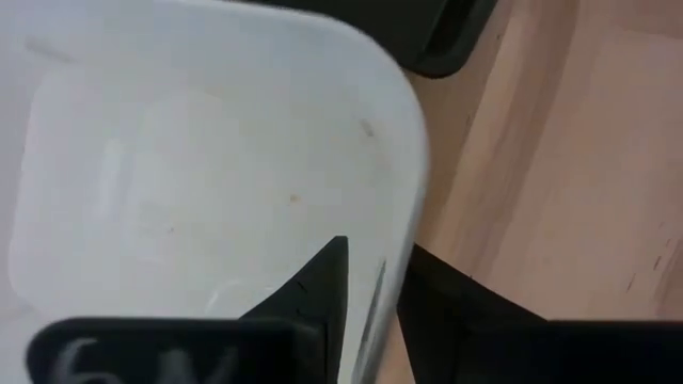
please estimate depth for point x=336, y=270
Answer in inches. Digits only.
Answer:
3.2
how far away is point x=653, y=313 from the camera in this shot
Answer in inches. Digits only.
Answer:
9.6
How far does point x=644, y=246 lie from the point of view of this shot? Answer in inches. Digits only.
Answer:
9.5
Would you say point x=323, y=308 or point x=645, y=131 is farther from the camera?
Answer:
point x=645, y=131
